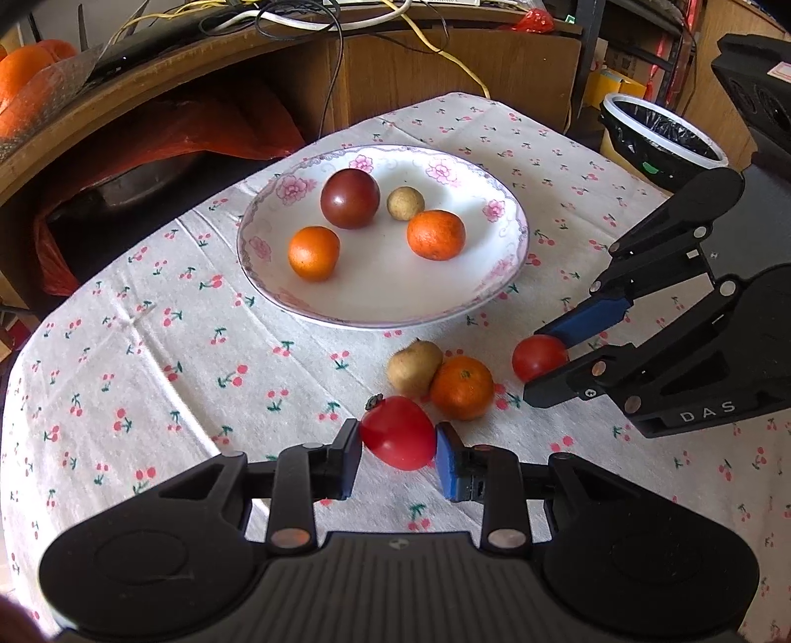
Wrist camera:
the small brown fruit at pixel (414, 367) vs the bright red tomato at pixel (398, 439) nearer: the bright red tomato
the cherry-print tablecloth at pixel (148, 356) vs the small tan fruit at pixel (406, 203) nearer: the cherry-print tablecloth
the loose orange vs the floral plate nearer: the loose orange
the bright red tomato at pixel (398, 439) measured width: 34 millimeters
